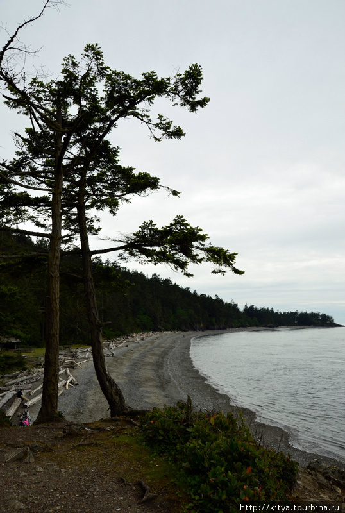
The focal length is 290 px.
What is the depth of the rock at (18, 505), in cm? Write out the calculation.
Opposite edges: (9, 501), (24, 509)
True size ≈ 23.6 cm
Size in pixels = sqrt((24 - 9)^2 + (509 - 501)^2) = 17 px
Distance = focal length * true size / size in pixels = 290 * 23.6 / 17 = 402.6 cm
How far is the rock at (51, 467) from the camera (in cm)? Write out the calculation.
Opposite edges: (43, 467), (59, 468)
True size ≈ 30.3 cm
Size in pixels = sqrt((59 - 43)^2 + (468 - 467)^2) = 16 px
Distance = focal length * true size / size in pixels = 290 * 30.3 / 16 = 549.2 cm
